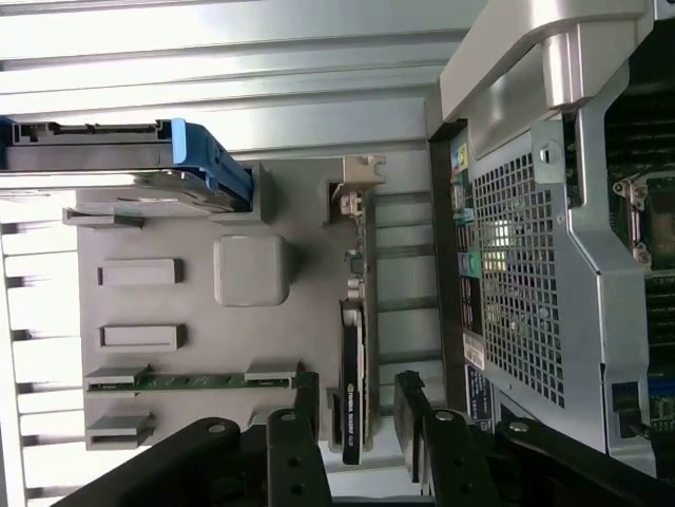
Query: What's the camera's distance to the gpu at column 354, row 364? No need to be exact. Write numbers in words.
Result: Twenty-three centimetres.
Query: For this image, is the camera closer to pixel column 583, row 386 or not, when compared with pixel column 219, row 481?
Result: No.
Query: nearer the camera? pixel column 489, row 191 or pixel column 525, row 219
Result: Pixel column 525, row 219.
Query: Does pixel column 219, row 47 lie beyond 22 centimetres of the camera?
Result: Yes.
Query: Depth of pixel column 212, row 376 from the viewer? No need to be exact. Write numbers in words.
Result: Thirty centimetres.
